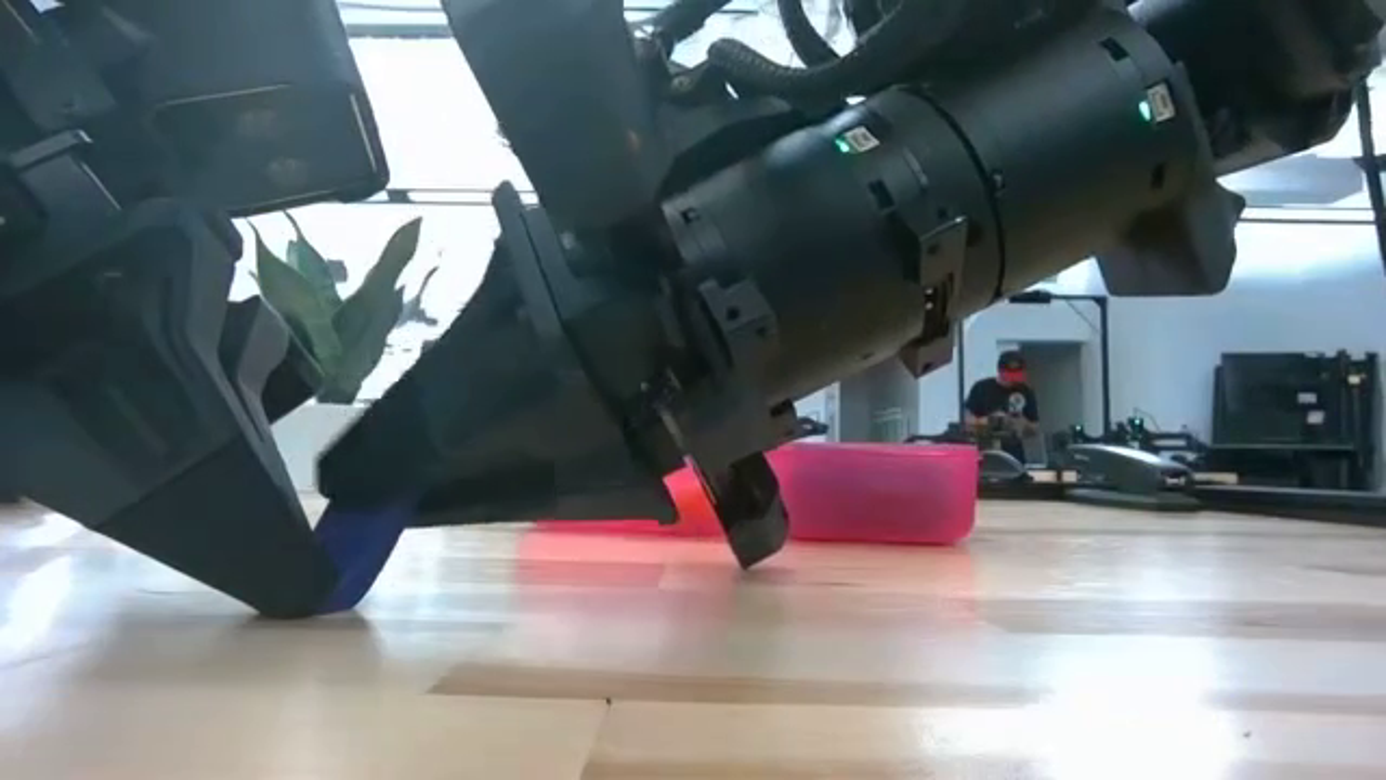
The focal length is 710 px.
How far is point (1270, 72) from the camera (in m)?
0.17
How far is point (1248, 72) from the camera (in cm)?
17.0
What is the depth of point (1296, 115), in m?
0.18
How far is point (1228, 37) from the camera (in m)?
0.17
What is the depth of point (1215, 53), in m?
0.17
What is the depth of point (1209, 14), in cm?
16.8
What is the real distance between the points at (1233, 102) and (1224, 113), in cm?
0.3
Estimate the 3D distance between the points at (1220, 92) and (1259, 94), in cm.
1.0
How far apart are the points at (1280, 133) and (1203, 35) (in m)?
0.03
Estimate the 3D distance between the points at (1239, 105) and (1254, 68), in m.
0.01
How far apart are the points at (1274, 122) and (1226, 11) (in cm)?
3.0
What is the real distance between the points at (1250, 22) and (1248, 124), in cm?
2.4
